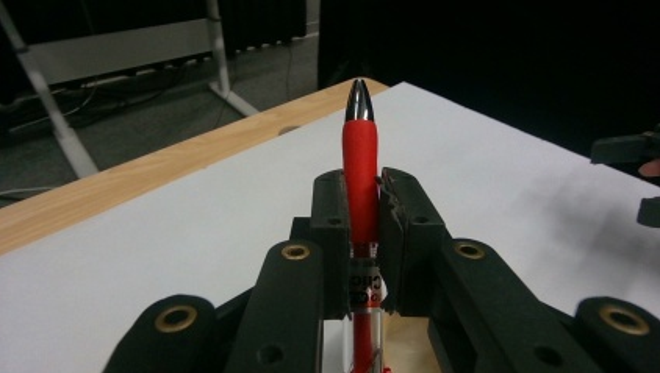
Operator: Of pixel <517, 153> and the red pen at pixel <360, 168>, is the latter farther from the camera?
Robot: no
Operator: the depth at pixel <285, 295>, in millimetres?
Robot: Depth: 59 mm.
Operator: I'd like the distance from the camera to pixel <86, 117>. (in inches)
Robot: Looks like 64.4 in.
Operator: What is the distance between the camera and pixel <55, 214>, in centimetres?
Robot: About 35.6 cm.
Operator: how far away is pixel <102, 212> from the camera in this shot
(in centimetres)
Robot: Somewhere near 33.5 cm.
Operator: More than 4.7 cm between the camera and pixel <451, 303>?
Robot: yes
